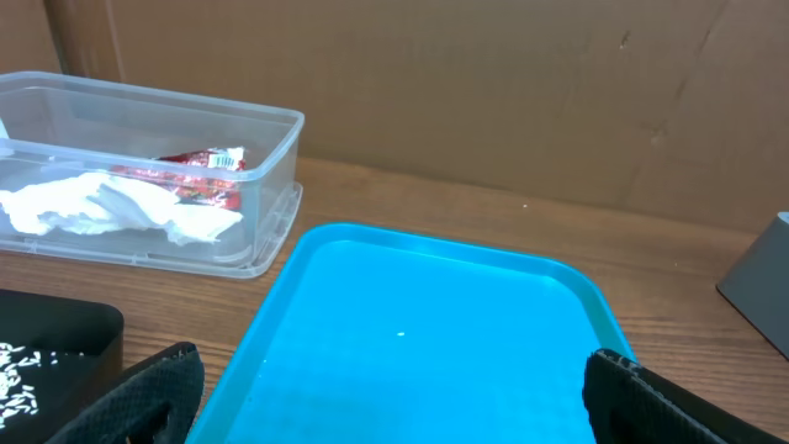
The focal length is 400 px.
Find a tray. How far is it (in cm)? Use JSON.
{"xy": [423, 338], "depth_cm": 32.7}
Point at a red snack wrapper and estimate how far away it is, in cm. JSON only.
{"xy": [212, 191], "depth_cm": 32.0}
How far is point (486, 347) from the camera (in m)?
0.329
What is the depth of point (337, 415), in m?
0.258
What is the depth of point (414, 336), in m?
0.328
